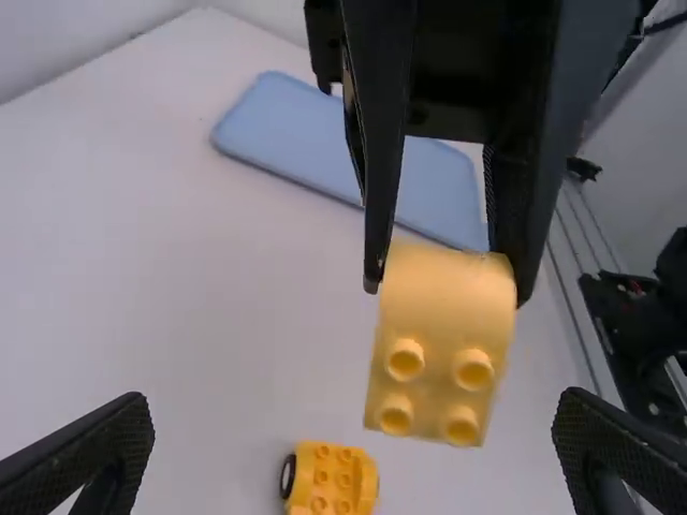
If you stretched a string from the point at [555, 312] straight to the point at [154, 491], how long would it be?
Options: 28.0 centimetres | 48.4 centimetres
48.4 centimetres
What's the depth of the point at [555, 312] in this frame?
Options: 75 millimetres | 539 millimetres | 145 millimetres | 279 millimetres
539 millimetres
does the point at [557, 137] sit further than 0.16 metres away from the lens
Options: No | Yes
No
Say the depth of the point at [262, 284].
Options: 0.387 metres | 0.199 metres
0.387 metres
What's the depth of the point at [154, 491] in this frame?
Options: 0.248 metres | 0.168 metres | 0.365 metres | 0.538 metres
0.248 metres
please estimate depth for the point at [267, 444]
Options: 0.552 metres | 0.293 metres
0.293 metres
